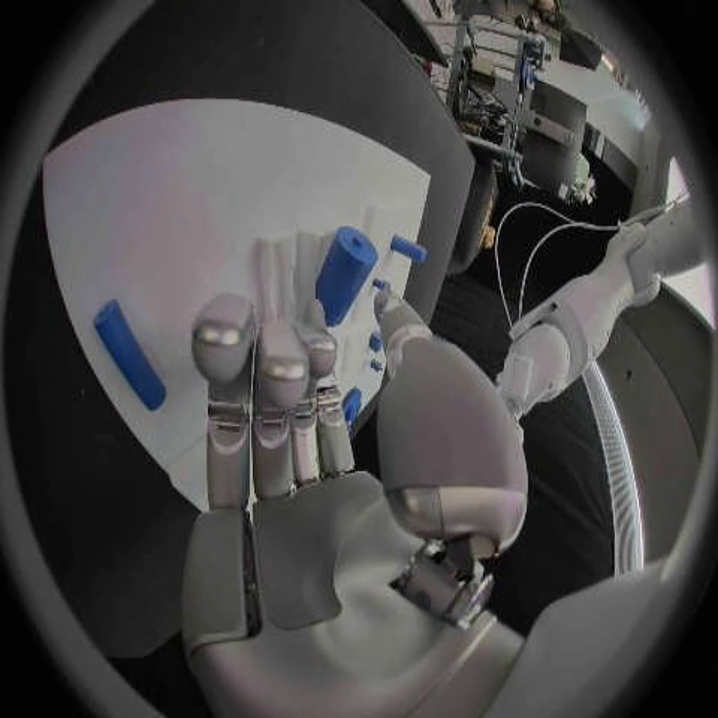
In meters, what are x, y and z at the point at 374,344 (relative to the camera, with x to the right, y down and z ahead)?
(0.030, -0.015, 0.289)

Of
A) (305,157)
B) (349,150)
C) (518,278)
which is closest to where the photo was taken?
(305,157)

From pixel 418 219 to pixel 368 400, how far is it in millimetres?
310

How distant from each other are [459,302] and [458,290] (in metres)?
0.228

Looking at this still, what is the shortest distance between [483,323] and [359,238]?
1949 mm

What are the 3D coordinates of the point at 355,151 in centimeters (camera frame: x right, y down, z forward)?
(0.1, -13.7, 13.3)

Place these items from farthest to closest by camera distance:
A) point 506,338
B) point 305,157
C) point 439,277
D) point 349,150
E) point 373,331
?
1. point 506,338
2. point 439,277
3. point 373,331
4. point 349,150
5. point 305,157

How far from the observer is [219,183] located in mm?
76

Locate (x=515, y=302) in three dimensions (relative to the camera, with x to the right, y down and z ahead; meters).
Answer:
(2.242, -0.610, 2.221)

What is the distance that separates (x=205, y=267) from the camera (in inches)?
3.55

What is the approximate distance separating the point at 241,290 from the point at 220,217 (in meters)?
0.040

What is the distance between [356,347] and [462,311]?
5.779 ft

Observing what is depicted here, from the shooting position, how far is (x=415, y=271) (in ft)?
1.199

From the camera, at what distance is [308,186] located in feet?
0.392

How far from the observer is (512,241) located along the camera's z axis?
2.049m

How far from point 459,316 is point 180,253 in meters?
1.875

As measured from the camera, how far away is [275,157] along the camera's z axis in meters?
0.093

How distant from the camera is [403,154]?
0.598 ft

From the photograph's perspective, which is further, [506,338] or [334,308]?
[506,338]

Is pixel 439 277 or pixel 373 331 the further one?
pixel 439 277

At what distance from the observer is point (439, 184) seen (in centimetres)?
29.2

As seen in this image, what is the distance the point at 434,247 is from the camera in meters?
0.409

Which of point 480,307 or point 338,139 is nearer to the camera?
point 338,139
